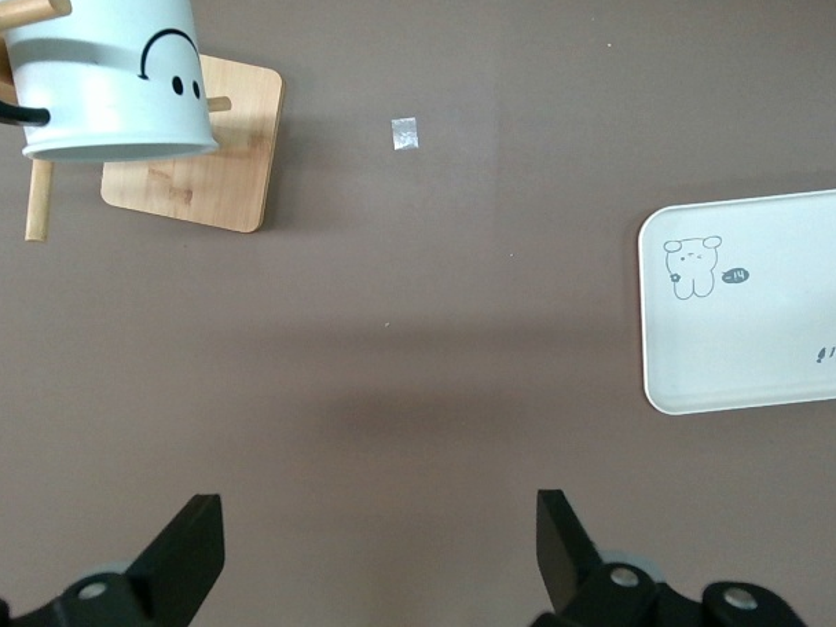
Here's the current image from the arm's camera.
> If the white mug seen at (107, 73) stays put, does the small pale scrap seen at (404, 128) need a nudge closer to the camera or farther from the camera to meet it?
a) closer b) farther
a)
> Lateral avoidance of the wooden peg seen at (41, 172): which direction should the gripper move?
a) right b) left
a)
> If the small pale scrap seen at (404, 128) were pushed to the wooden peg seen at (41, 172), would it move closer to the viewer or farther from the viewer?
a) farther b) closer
b)
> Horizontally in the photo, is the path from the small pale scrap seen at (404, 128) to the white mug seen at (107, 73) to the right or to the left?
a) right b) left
b)
